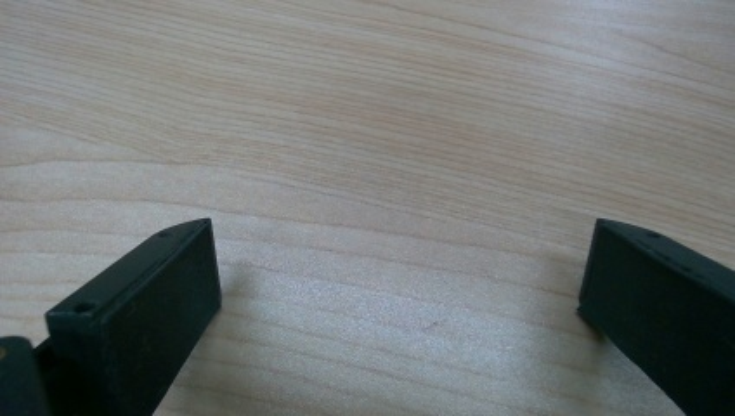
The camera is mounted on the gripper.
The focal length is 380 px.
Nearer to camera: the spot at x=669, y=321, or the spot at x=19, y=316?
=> the spot at x=669, y=321
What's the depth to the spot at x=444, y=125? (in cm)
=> 12.2 cm
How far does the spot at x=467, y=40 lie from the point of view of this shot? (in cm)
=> 13.9 cm
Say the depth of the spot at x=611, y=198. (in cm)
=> 11.0 cm
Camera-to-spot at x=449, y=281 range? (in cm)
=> 9.9 cm
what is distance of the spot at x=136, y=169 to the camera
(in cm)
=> 11.4 cm
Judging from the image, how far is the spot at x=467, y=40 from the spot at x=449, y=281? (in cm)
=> 9.2 cm
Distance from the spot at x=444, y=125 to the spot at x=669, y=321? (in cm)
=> 7.8 cm
